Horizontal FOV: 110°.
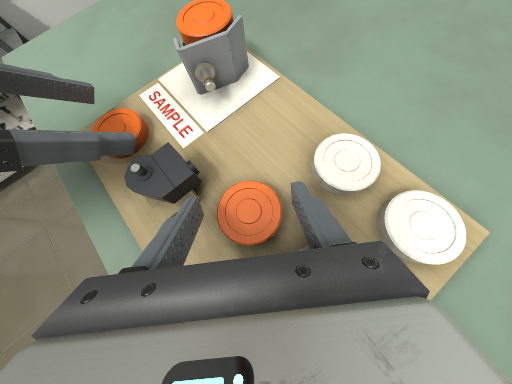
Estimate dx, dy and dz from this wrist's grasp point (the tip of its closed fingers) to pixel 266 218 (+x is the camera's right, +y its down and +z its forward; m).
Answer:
(0.018, 0.017, 0.007)

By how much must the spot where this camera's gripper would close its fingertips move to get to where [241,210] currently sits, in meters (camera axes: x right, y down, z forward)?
(-0.004, 0.010, 0.010)

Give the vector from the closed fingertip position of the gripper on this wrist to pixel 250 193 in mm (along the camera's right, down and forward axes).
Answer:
(4, -5, 15)

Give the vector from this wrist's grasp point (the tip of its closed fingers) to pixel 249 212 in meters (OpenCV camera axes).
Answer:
(0.003, 0.012, 0.009)

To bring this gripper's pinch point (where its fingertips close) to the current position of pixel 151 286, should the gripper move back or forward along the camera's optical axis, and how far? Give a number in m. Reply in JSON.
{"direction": "back", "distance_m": 0.093}

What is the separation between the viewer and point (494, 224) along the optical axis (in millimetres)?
163

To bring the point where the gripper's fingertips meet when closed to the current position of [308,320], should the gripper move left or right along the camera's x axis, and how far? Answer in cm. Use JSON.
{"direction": "right", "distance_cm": 2.1}

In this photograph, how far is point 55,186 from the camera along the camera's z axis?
1147 millimetres

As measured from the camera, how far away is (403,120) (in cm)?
20.2

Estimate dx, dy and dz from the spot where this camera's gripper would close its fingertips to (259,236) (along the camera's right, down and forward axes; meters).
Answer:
(0.012, 0.032, 0.002)

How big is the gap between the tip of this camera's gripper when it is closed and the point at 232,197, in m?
0.021

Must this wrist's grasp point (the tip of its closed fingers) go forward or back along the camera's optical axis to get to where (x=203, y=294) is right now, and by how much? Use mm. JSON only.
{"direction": "back", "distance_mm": 98}

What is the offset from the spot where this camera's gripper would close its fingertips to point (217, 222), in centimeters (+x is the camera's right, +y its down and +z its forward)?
(-2.9, 2.4, 2.5)

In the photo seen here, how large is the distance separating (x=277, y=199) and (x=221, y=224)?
55mm

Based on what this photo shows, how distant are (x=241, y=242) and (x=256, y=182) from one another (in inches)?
2.21

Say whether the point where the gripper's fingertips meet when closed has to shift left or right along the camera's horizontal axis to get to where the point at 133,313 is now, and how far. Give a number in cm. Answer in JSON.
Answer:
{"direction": "left", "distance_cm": 2.7}

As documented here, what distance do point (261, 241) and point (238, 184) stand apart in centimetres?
5.6

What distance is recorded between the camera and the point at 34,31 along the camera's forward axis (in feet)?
3.546

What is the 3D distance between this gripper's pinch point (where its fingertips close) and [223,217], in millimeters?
28

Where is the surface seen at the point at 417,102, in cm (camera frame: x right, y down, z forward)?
(18.7, -10.3, 20.8)
